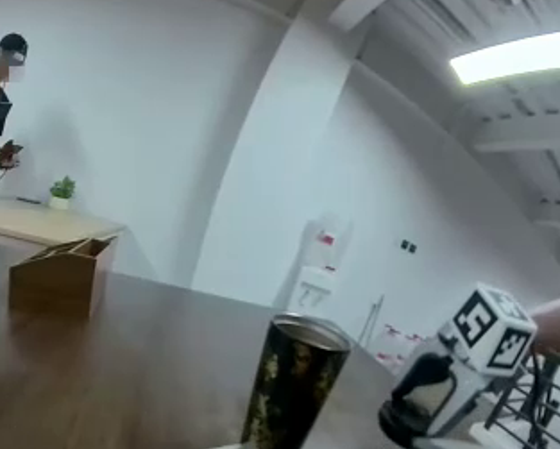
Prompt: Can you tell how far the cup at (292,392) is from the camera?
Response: 20.2 centimeters

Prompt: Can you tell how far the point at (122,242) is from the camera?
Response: 184.6 centimeters

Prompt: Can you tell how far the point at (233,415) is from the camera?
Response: 29.7 centimeters

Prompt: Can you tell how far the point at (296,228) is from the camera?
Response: 202.8 centimeters

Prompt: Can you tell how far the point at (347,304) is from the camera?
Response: 235.1 centimeters

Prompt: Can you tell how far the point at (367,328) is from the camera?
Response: 242.1 centimeters

